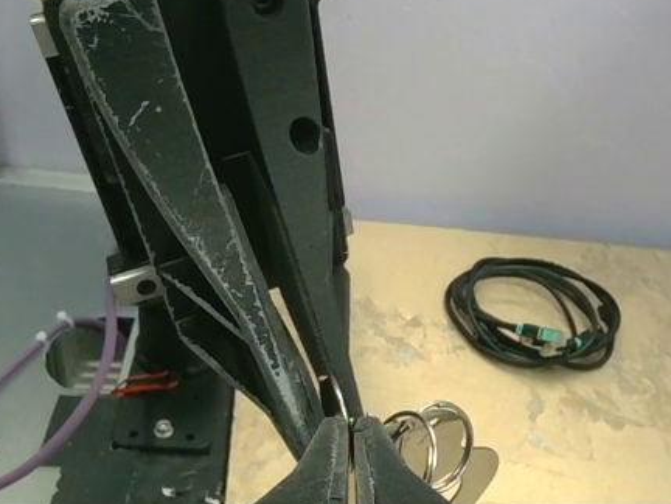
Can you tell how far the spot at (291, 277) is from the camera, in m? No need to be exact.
Roughly 0.16 m.
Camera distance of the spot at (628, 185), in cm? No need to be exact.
Somewhere near 83 cm.
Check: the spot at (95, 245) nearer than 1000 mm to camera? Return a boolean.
true
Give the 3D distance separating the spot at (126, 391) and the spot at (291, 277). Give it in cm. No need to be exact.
Best guess: 40 cm.
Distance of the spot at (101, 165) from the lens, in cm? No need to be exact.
The depth is 19 cm.
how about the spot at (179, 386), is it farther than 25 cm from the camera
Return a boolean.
true
